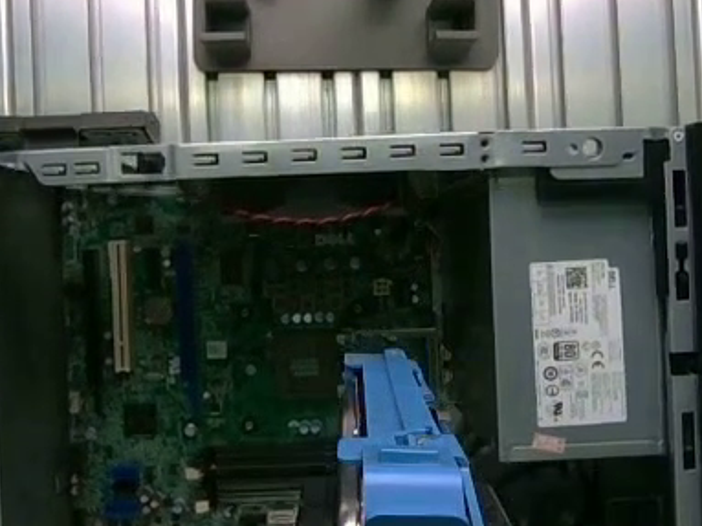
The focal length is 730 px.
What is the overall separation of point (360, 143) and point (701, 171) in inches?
6.16

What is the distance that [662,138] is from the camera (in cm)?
33.3

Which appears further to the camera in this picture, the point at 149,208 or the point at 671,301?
the point at 149,208

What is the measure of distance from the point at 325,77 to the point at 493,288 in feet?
0.734

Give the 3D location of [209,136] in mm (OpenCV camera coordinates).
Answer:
(-97, -87, 495)

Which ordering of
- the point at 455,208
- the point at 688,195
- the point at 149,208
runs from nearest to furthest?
the point at 688,195 → the point at 455,208 → the point at 149,208

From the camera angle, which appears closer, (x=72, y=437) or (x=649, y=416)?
(x=649, y=416)

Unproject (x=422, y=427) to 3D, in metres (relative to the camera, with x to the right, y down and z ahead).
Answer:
(0.015, 0.035, 0.158)

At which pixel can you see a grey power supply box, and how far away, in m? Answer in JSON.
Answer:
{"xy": [576, 321], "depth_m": 0.344}

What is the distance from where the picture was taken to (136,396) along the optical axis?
0.479 m

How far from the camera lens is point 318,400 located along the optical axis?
482 mm

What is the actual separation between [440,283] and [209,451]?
189 mm

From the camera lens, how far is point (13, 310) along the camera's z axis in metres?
0.363

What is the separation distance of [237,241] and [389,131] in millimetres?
129

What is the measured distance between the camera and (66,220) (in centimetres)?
47.3

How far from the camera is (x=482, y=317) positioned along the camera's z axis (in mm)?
368

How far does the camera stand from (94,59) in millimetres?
492

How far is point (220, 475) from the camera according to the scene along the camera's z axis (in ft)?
1.569
